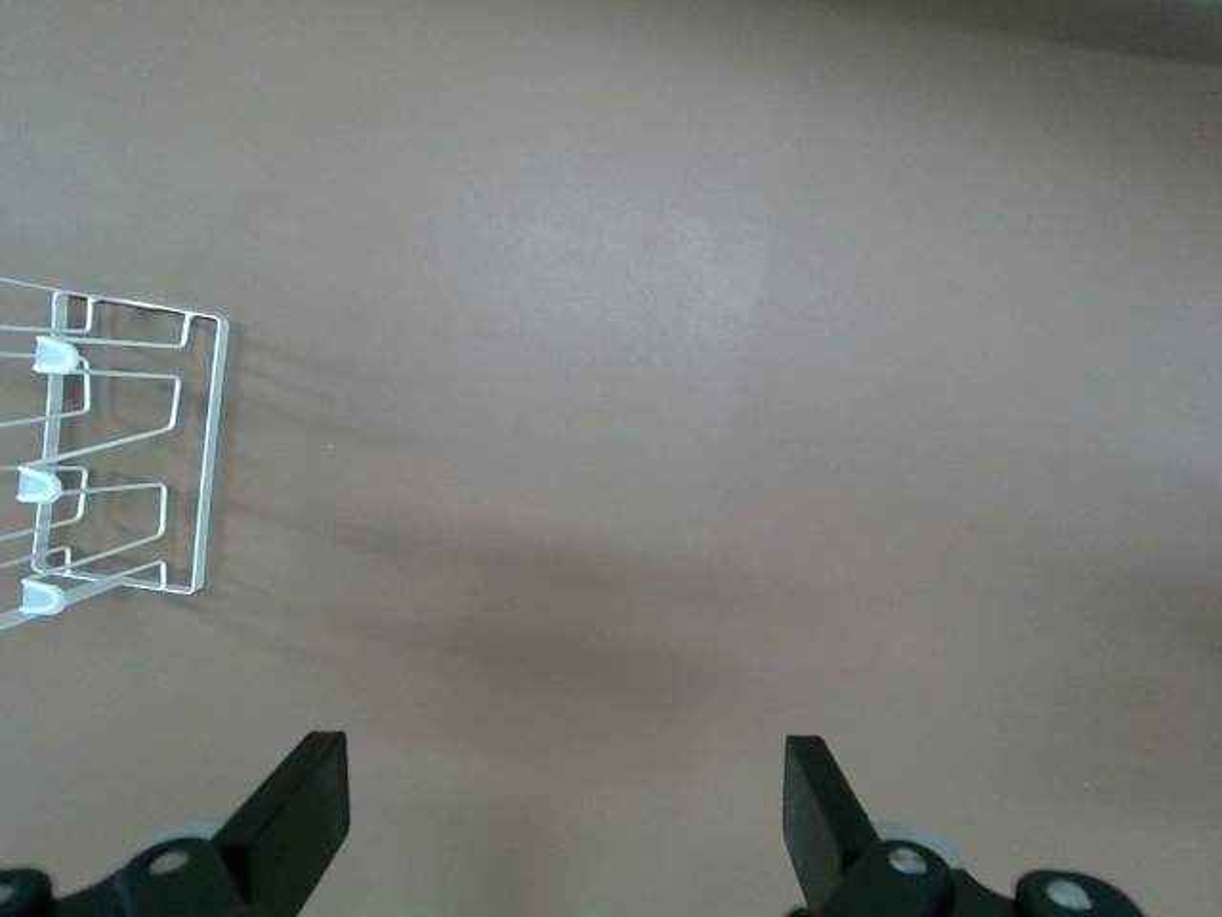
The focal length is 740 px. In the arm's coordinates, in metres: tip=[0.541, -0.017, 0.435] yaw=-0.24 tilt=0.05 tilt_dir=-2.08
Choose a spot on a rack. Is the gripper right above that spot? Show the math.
Rack: pixel (48, 495)
Spot straight below the gripper: (612, 470)
Gap right in the image ≈ -0.339 m
Gap up in the image ≈ 0.012 m (as if seen from straight overhead; perspective puts the point's pixel below the landing spot)
Image right, in the arm's axes = (cos(yaw), sin(yaw)) = (cos(-0.24), sin(-0.24)) = (0.971, -0.238)
Image up, in the arm's axes = (-sin(yaw), cos(yaw)) = (0.238, 0.971)
Move = gap right * image right + gap up * image up = -0.339 * (0.971, -0.238) + 0.012 * (0.238, 0.971) = (-0.326, 0.092) m
New position = tip + move = (0.541, -0.017) + (-0.326, 0.092) = (0.215, 0.075) m
Length of the move = sqrt((-0.326)^2 + 0.092^2) = 0.339 m
Lined up (within 0.02 m)? 0.339 >= 0.02, so no
